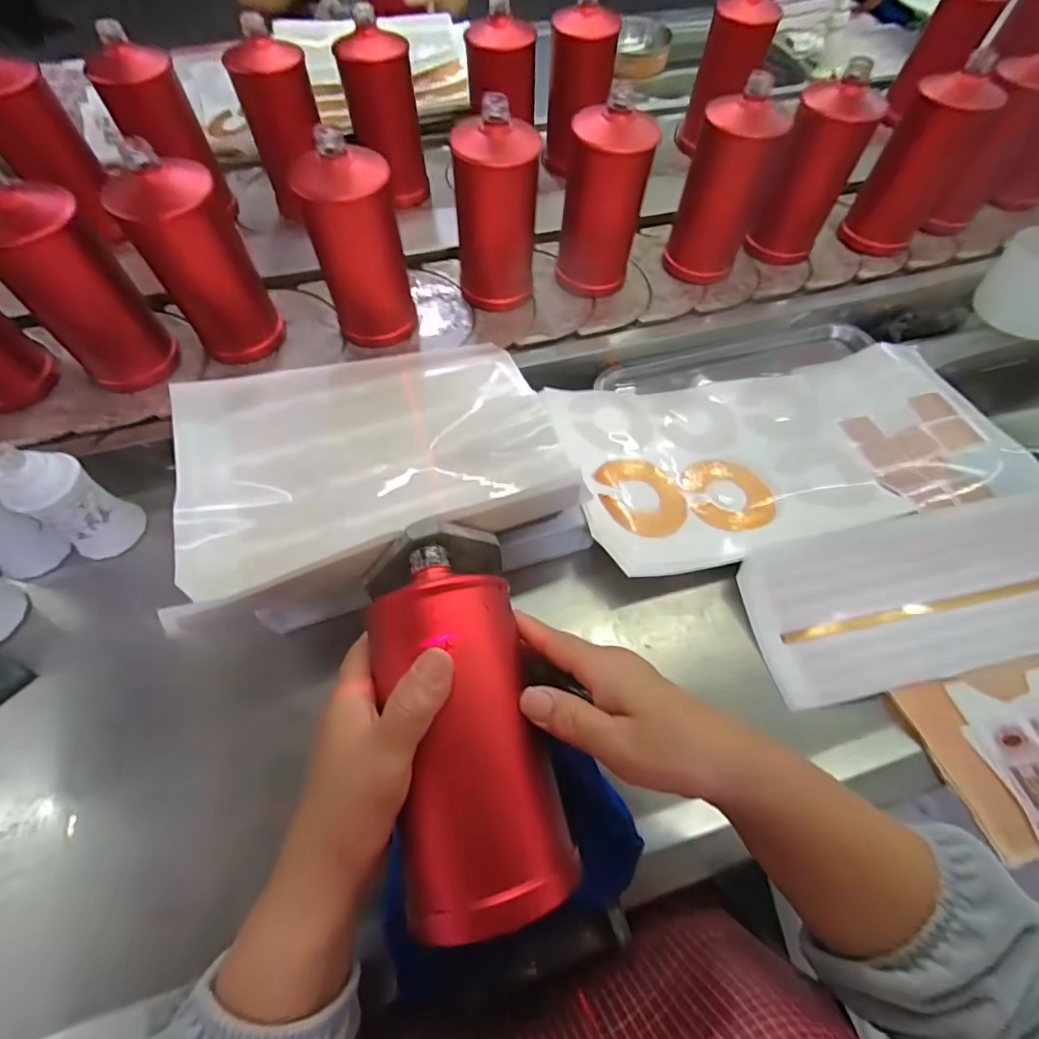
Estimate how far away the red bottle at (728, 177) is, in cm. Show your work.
Edges: (767, 71), (680, 281)
Physical size ≈ 26.1 cm
Size in the image = √((767 − 680)² + (281 − 71)²) = 227 px
Focal length ≈ 490 px
Distance from the camera = focal length × physical size / size in the image = 490 × 26.1 / 227 = 56.3 cm
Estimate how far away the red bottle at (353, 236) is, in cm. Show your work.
Edges: (321, 125), (395, 345)
Physical size ≈ 23.5 cm
Size in the image = √((395 − 321)² + (345 − 125)²) = 232 px
Distance from the camera = focal length × physical size / size in the image = 490 × 23.5 / 232 = 49.6 cm
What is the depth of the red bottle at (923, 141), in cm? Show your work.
Edges: (989, 50), (858, 253)
Physical size ≈ 29.5 cm
Size in the image = √((989 − 858)² + (253 − 50)²) = 242 px
Distance from the camera = focal length × physical size / size in the image = 490 × 29.5 / 242 = 59.7 cm
